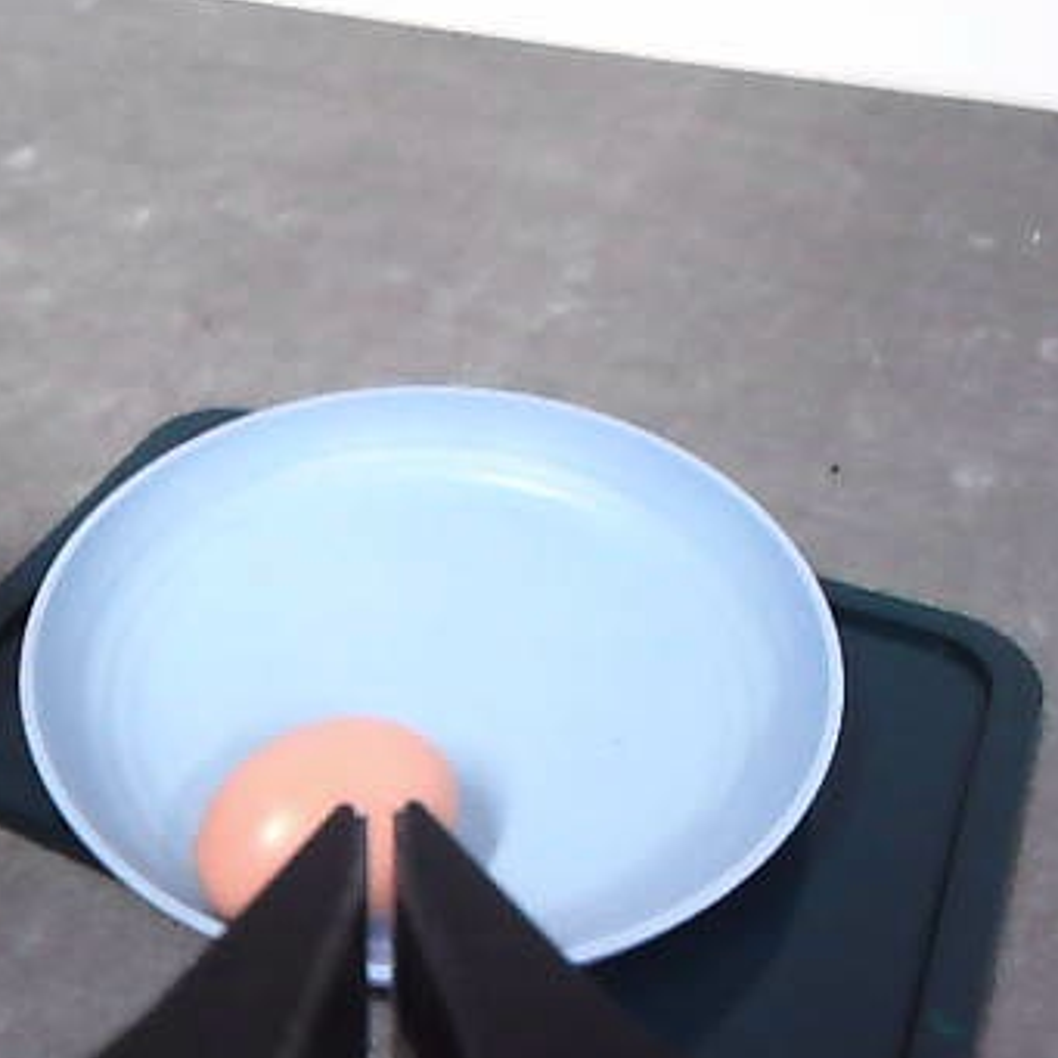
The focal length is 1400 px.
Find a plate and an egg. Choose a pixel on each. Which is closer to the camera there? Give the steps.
Plate: at (516, 575), depth ≈ 39.1 cm
Egg: at (380, 767), depth ≈ 29.5 cm
Comparison: 29.5 < 39.1
Closer to the camera: egg
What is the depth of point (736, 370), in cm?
48.1
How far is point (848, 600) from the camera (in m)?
0.39
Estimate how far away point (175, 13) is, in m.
0.74
